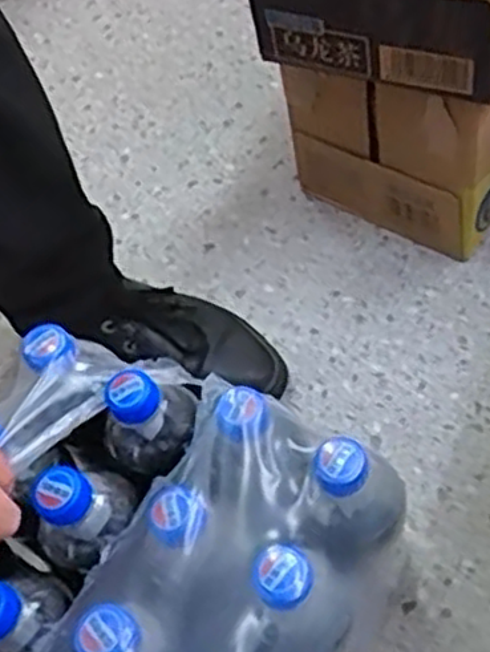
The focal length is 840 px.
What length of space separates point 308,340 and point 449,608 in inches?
10.73

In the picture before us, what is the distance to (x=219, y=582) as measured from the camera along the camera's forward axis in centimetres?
47.9

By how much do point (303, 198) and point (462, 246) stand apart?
7.23 inches

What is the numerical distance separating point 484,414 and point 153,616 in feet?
1.19

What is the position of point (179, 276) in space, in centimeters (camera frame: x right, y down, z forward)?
(-6.4, -5.1, 86.4)

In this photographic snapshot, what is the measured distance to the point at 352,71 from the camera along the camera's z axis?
646 millimetres

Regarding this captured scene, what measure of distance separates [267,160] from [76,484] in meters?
0.53

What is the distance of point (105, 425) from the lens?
555 mm

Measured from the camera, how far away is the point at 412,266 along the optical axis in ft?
2.69

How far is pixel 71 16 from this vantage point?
1111 mm

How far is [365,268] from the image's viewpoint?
32.53 inches

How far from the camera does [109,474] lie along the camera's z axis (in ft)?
1.77

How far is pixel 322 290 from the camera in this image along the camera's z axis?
820 millimetres

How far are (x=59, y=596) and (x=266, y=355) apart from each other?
312 mm

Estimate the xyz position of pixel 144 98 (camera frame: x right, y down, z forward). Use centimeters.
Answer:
(-11.8, -27.2, 100.8)

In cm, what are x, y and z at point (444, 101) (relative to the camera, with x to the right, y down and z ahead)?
(15.8, -17.8, 64.4)

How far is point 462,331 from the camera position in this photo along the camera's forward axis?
773 millimetres

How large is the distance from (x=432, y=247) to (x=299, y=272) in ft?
0.44
